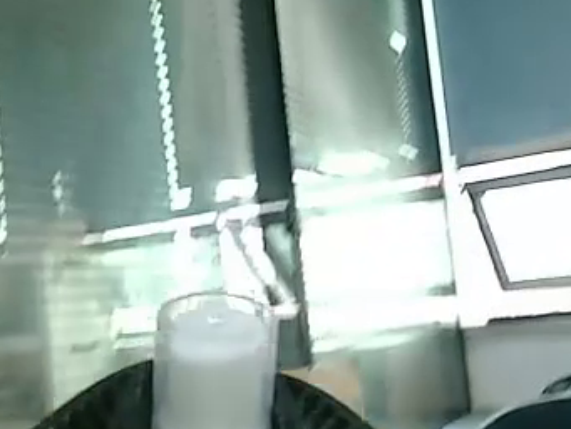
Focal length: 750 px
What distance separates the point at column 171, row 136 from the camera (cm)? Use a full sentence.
Relative to the camera, the point at column 171, row 136 sits at a depth of 106 cm.
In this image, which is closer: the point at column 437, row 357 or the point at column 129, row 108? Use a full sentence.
Of the point at column 437, row 357 and the point at column 129, row 108, nearest the camera position is the point at column 129, row 108.
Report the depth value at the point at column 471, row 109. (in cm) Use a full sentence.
The depth of the point at column 471, row 109 is 183 cm.
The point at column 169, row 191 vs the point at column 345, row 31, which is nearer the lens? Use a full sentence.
Between the point at column 169, row 191 and the point at column 345, row 31, the one that comes first in depth is the point at column 169, row 191.
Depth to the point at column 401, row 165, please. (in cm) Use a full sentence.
The depth of the point at column 401, row 165 is 164 cm.
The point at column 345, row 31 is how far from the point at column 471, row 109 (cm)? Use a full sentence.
The direct distance between the point at column 471, row 109 and the point at column 345, row 31 works out to 45 cm.
